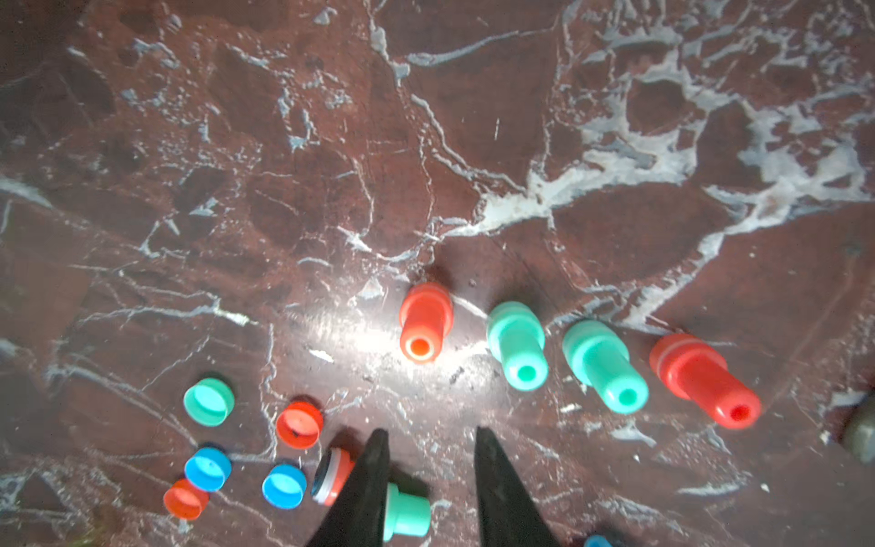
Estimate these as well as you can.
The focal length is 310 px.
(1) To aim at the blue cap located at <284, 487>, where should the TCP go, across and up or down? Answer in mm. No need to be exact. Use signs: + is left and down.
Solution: (98, 123)
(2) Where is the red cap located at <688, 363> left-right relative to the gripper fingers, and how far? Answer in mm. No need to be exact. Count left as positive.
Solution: -119
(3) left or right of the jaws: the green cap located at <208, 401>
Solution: left
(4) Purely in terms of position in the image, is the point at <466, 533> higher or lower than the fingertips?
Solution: lower
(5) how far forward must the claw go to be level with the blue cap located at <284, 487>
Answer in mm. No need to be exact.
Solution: 58
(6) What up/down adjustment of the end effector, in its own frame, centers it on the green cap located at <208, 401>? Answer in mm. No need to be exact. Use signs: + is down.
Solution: 62
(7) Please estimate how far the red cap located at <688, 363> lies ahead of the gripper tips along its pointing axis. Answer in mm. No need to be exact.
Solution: 47
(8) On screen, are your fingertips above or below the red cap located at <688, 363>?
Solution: below
